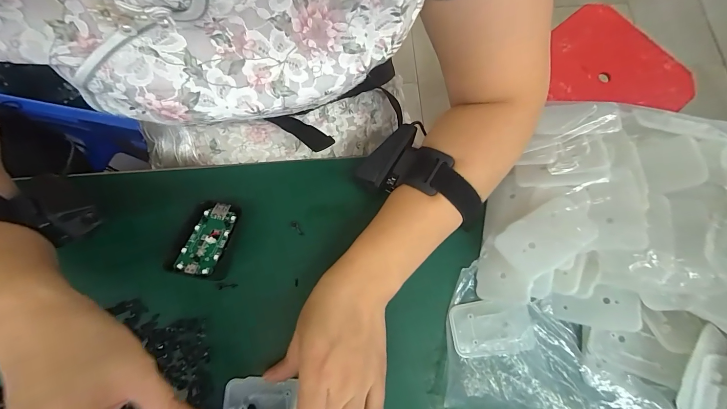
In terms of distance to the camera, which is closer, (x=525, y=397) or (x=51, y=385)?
(x=51, y=385)

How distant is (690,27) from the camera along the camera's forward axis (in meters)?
1.188

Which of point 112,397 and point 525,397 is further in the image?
point 525,397

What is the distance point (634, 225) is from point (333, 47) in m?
0.256

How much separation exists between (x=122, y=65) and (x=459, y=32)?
0.741 feet

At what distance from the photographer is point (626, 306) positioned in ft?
0.812

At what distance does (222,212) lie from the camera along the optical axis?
27.7 centimetres

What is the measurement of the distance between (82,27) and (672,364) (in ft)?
1.500

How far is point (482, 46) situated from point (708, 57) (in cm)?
158.9

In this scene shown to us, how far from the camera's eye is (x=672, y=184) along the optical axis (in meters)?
0.236

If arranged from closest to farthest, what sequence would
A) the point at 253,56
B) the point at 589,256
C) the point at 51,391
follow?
the point at 51,391 → the point at 253,56 → the point at 589,256

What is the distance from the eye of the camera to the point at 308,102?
220 millimetres

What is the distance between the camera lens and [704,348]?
0.223 metres

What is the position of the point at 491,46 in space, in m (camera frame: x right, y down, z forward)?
(0.091, -0.112, 0.218)

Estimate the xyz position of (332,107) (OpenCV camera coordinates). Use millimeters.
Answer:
(-32, -102, 325)

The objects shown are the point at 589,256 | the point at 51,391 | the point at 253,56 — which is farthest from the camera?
the point at 589,256

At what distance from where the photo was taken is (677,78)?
1.948ft

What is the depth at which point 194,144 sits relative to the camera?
321mm

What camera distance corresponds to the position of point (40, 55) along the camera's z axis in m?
0.177

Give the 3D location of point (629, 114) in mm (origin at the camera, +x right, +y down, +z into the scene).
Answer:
(239, -80, 276)

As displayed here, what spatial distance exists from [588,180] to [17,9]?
39.1cm

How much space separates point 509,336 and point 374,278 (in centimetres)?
13.4
